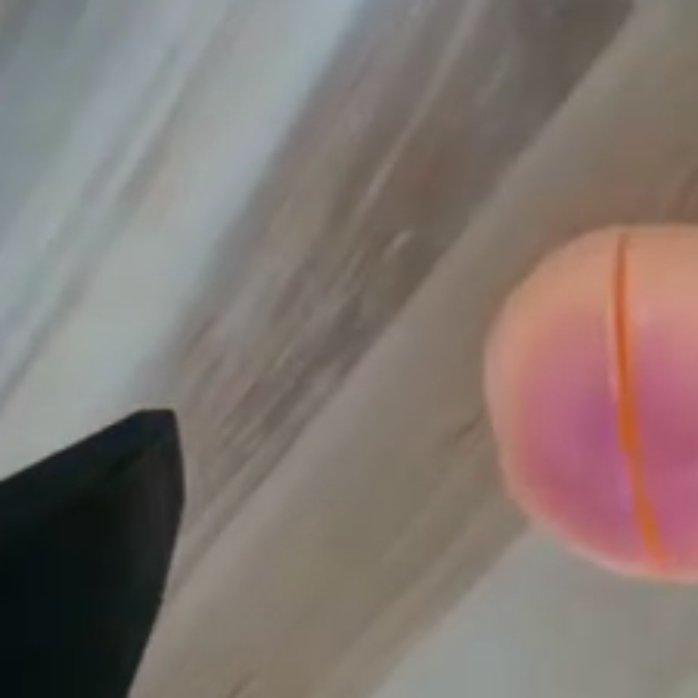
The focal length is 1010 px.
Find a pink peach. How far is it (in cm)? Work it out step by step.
Pixel: (656, 401)
Edge pixels: (636, 227), (679, 582)
Span in pixels = √((679 − 636)² + (582 − 227)²) = 358 px
Real span ≈ 5.0 cm
Depth = focal length × real span ÷ span in pixels = 1010 × 5.0 ÷ 358 = 14.1 cm
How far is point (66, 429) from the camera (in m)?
0.197
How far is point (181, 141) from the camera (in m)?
0.179
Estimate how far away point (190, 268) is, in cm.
18.5
